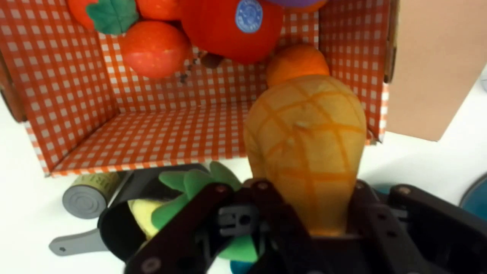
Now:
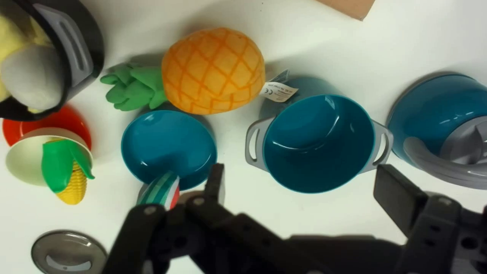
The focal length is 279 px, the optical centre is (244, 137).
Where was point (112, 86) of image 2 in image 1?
hidden
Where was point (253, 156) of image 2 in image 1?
hidden
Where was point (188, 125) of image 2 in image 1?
hidden
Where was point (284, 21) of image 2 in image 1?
[365, 148]
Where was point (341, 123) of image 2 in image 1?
hidden
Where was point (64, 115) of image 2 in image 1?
hidden
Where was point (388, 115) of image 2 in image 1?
[459, 203]
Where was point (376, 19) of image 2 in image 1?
[445, 136]
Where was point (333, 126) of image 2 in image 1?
hidden
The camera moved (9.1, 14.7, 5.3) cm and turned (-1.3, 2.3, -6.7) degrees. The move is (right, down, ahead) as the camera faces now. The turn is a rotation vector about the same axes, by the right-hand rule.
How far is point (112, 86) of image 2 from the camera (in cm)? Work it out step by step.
In image 1: hidden, so can't triangulate
Depth ≈ 32.2 cm
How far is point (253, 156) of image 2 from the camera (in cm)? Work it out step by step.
In image 1: hidden, so can't triangulate
Depth ≈ 36.3 cm
